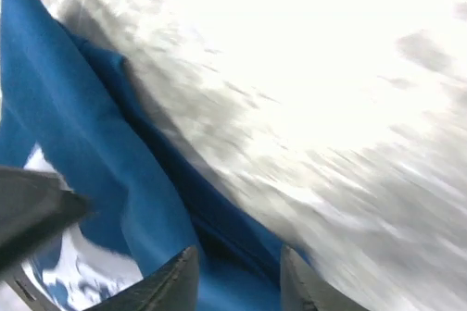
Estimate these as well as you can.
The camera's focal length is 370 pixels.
How far must I push the gripper forward so the fingertips line up with the blue cloth near (71, 105)?
Answer:
In the gripper's forward direction, the gap from the tips to the blue cloth near (71, 105) measures 6.3 cm.
Please report the left/right offset of the blue cloth near (71, 105) from the gripper.
Answer:
The off-center distance of the blue cloth near (71, 105) from the gripper centerline is 7.9 cm left.
